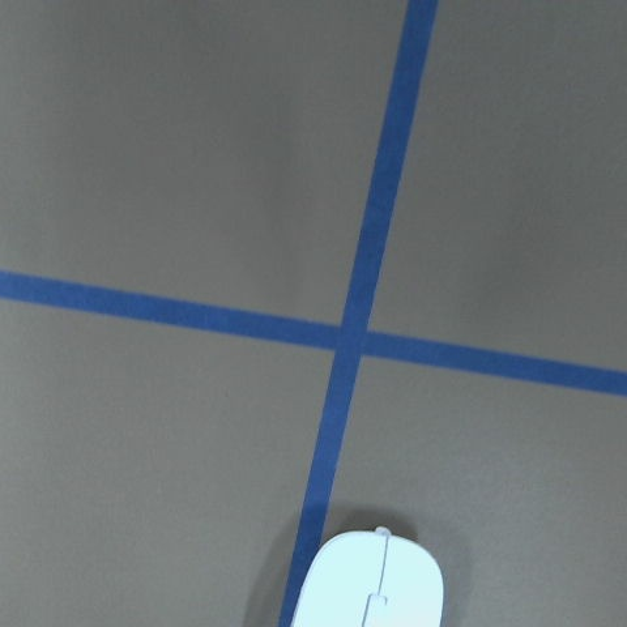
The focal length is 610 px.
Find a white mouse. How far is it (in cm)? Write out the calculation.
Location: (370, 578)
Endpoints: (306, 577), (440, 577)
Span in the image = 440 − 306 = 134 px
Actual span ≈ 5.3 cm
Depth = focal length × actual span ÷ span in the image = 610 × 5.3 ÷ 134 = 24.1 cm
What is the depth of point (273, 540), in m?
0.243
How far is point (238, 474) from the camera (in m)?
0.236
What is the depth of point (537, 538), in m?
0.252
